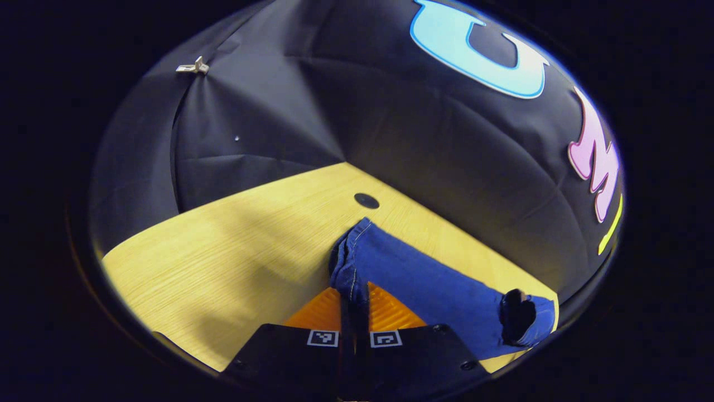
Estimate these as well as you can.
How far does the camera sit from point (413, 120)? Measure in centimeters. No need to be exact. 31 centimeters
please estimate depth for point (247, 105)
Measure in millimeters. 327 millimeters
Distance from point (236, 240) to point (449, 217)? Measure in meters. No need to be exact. 0.45 meters
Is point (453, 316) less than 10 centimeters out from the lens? No
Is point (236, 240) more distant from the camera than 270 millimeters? No
